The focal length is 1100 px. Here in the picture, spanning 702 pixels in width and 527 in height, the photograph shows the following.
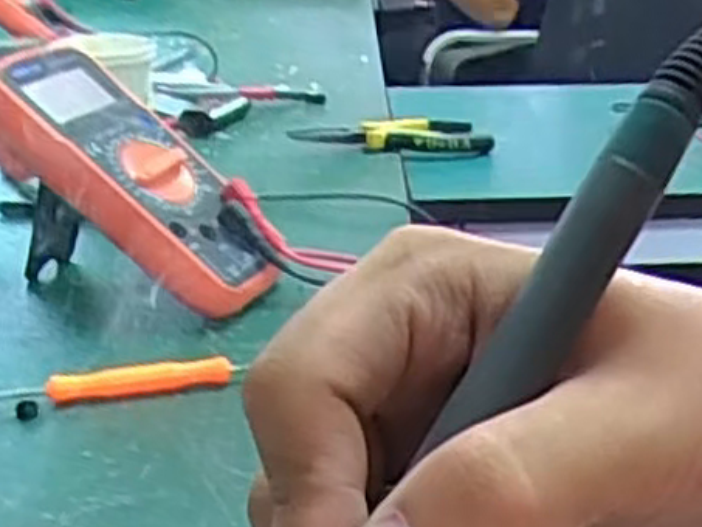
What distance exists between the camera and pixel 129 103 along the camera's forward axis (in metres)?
0.589

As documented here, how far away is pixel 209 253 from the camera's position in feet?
1.839

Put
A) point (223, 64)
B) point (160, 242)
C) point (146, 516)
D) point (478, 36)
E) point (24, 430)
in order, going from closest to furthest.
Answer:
1. point (146, 516)
2. point (24, 430)
3. point (160, 242)
4. point (223, 64)
5. point (478, 36)

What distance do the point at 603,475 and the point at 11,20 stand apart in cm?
115.6

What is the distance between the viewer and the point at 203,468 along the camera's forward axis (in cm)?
43.5

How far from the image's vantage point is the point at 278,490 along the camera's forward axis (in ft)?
0.614

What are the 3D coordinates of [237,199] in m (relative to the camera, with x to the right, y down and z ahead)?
(-0.059, -0.034, 0.583)

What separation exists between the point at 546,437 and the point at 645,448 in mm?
19

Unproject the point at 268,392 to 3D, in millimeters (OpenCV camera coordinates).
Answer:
(-14, 22, 188)

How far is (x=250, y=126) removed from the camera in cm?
92.1

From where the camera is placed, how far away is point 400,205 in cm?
71.3

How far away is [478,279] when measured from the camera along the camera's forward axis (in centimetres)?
20.6

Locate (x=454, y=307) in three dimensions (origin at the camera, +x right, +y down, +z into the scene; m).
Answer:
(0.019, 0.008, 0.204)

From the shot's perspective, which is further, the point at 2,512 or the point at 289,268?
the point at 289,268

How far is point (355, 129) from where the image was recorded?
0.847 metres

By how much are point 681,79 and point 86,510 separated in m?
0.292

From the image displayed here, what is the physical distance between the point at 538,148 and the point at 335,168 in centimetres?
19.0

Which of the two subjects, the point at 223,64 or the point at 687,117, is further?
the point at 223,64

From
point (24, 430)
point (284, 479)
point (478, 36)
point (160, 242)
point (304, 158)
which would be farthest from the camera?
point (478, 36)

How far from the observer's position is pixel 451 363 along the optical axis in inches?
8.10

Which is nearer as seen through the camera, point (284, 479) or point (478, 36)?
point (284, 479)
